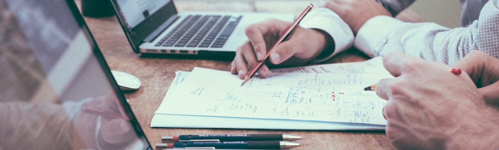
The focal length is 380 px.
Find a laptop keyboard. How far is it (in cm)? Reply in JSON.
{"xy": [201, 32], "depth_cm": 70.9}
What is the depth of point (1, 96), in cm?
28.4
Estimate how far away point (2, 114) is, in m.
0.28
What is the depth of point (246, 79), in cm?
53.2
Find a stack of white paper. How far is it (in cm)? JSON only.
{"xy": [276, 99], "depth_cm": 48.4}
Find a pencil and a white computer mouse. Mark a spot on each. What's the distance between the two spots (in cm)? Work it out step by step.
Pencil: pixel (451, 71), depth ≈ 38.8 cm
White computer mouse: pixel (126, 80), depth ≈ 54.0 cm
Gap in the image plane ≈ 38.5 cm
Depth gap = 54.0 − 38.8 = 15.2 cm
Distance = √(gap in the image plane² + depth gap²) = √(38.5² + 15.2²) = 41.4 cm
